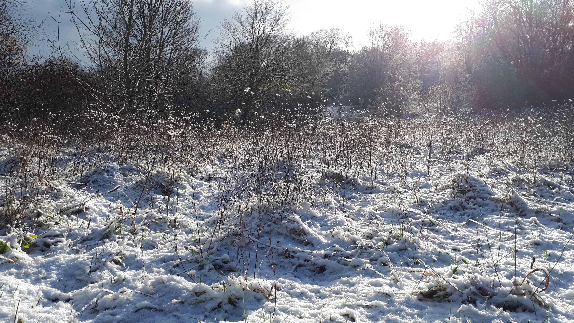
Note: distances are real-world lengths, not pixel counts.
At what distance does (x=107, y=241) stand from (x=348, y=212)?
2852mm

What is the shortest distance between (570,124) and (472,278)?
10.3 meters

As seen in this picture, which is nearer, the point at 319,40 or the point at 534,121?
the point at 534,121

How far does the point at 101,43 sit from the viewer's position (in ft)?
18.6

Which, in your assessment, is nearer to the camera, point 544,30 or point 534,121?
point 534,121

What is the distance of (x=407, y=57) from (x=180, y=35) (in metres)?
25.9

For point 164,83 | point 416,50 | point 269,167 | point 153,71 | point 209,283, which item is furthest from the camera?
point 416,50

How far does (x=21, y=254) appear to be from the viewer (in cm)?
234

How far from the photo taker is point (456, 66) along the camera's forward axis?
27.7 metres

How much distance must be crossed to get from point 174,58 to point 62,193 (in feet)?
21.5

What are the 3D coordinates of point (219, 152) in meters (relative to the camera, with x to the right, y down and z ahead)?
(-1.77, -0.24, 7.07)

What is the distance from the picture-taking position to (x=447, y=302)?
6.58ft

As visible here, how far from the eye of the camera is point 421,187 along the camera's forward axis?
4.68 m

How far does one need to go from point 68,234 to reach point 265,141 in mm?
3694

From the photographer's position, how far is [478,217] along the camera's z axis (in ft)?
11.7

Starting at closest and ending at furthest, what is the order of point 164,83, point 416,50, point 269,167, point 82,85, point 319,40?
point 269,167
point 82,85
point 164,83
point 416,50
point 319,40

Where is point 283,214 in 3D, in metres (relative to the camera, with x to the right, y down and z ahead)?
(-0.05, 0.66, 3.41)

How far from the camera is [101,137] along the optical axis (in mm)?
6528

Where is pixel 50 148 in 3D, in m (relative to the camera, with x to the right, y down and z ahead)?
(-4.81, -0.26, 5.48)

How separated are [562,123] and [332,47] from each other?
3436cm

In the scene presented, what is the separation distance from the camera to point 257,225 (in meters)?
3.08

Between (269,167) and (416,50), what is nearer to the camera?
(269,167)

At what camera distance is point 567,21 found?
1684 centimetres
